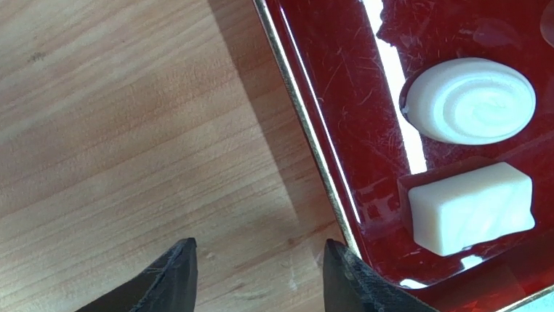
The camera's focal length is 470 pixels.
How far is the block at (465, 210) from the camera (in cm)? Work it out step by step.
True span ≈ 3.8 cm
Opposite edges: (413, 226), (531, 191)
Apparent span = √((531 − 413)² + (226 − 191)²) = 123 px
Distance = focal length × true span ÷ apparent span = 470 × 3.8 ÷ 123 = 14.5 cm
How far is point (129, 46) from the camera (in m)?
0.131
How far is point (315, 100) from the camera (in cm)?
14.2
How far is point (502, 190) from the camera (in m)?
0.147
